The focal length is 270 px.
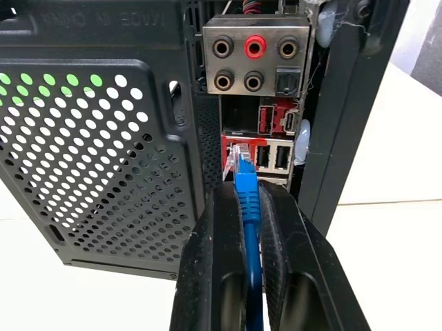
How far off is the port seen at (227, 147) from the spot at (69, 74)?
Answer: distance from the spot at (69, 74) to the port seen at (227, 147) is roughly 7.0 cm
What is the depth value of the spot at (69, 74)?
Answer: From the lens, the spot at (69, 74) is about 10.6 cm away.
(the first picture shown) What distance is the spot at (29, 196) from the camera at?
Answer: Measured from the camera, the spot at (29, 196) is 16.3 cm away.
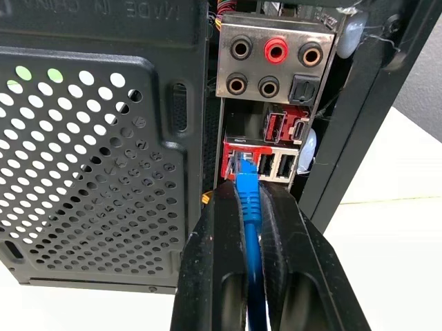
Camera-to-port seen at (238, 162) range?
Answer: The camera's distance to the port seen at (238, 162) comes out to 11.1 cm.
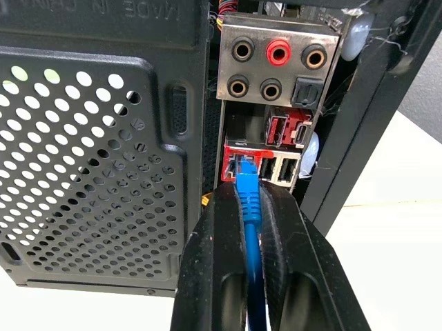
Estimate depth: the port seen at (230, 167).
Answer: The range from the camera to the port seen at (230, 167) is 11.7 cm.
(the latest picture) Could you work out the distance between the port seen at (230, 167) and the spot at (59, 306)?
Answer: Between the port seen at (230, 167) and the spot at (59, 306), the distance is 15.7 cm.
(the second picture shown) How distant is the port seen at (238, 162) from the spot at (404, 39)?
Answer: The Euclidean distance from the spot at (404, 39) to the port seen at (238, 162) measures 6.6 cm.
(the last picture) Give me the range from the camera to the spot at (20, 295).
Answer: The spot at (20, 295) has a depth from the camera of 18.2 cm.
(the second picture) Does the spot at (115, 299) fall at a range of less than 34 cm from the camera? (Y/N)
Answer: Y.
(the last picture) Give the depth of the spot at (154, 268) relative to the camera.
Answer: The depth at the spot at (154, 268) is 16.4 cm.
